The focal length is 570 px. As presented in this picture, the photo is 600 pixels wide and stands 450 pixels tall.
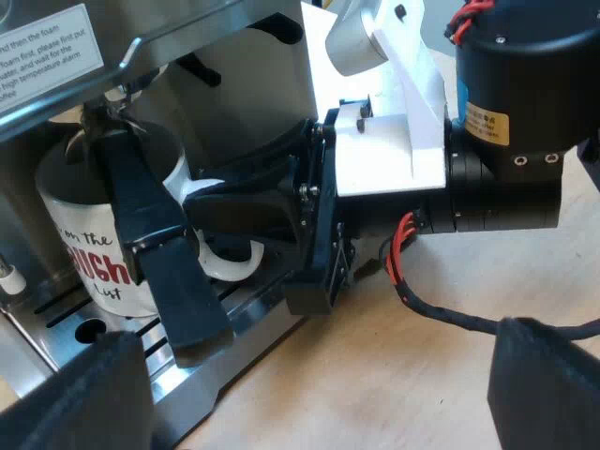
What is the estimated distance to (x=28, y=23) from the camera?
0.629 feet

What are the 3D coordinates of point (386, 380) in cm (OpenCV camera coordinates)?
(5.4, 9.5, 38.5)

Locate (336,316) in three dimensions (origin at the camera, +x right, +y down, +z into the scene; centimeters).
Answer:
(2.1, 5.8, 42.3)

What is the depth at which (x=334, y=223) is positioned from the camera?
259mm

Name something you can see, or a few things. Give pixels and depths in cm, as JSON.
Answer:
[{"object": "white mug", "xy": [70, 201], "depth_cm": 29.7}, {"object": "white label", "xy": [47, 52], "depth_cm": 20.1}, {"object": "wooden table", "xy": [394, 375], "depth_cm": 38.7}]

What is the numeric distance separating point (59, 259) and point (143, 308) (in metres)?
0.073

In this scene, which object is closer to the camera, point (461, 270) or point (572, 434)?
point (572, 434)

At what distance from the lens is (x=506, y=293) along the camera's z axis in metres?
0.434

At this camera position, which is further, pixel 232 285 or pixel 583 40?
pixel 232 285

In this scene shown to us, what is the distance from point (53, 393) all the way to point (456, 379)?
33.4 cm

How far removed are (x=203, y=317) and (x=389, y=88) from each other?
51.6 centimetres

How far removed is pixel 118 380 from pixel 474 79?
7.19 inches

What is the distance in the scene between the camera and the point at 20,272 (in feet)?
1.159

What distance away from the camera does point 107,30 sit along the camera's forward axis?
21.4 centimetres

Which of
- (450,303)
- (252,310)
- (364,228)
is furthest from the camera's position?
(450,303)

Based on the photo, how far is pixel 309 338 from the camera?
1.346ft

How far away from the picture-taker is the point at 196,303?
19.0cm

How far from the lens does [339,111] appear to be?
0.917ft
